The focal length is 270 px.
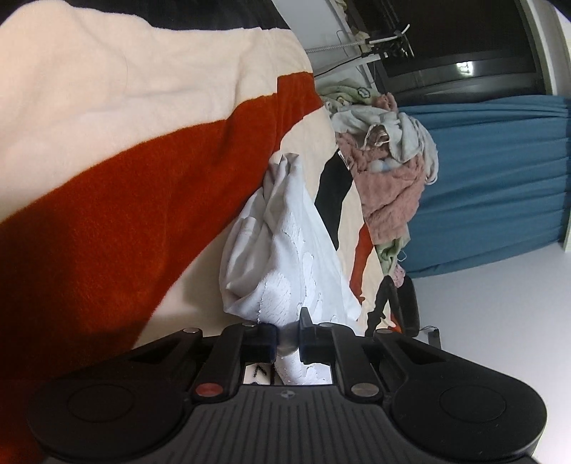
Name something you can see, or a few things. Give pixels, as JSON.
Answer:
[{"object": "white garment", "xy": [286, 250]}]

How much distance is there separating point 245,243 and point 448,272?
7.805 feet

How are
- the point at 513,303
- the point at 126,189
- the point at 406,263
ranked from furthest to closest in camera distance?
the point at 406,263 > the point at 513,303 > the point at 126,189

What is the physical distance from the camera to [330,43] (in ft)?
3.88

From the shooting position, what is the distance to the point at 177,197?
143 millimetres

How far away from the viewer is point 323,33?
115.0 cm

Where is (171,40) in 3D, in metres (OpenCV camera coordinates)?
(-0.088, -0.160, 0.142)

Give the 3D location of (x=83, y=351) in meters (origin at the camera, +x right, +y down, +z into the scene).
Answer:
(-0.088, 0.043, 0.084)

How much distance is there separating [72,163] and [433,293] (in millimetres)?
2336

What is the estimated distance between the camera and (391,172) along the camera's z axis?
111.6 centimetres

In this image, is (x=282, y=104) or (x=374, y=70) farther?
(x=374, y=70)

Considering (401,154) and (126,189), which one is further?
(401,154)

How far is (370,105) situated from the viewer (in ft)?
3.78

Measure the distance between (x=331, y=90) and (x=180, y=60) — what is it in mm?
1339

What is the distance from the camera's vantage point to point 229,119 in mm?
203

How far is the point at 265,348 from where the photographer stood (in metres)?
0.10

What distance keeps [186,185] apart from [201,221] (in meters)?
0.02

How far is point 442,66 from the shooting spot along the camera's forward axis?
1216mm
